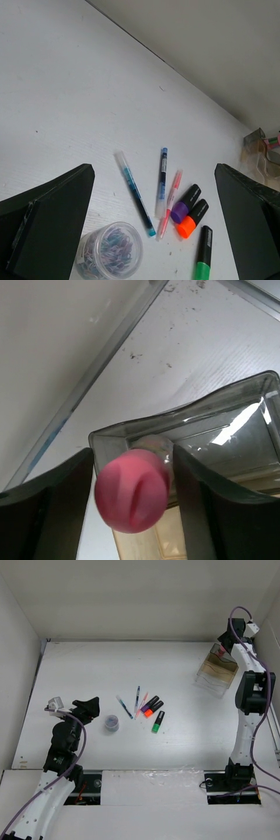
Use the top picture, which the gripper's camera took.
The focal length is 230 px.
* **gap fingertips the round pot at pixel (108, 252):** 14.9 cm.
